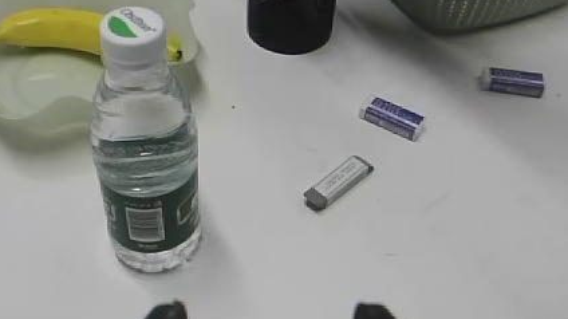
<question>If the picture were flipped upside down, would the bottle seen at 144,128 be above the yellow banana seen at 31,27? Return JSON.</question>
<answer>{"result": "yes"}</answer>
<question>Poking the yellow banana so it drifts away from the bottle seen at 144,128: right or left side, as the camera sees it? Return JSON.</question>
<answer>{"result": "right"}</answer>
<question>Would pushing the bottle seen at 144,128 toward the yellow banana send it rightward in this image? Return JSON.</question>
<answer>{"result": "no"}</answer>
<question>Suppose someone insists the bottle seen at 144,128 is not farther from the camera than the yellow banana. Are they right or wrong? Return JSON.</question>
<answer>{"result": "right"}</answer>
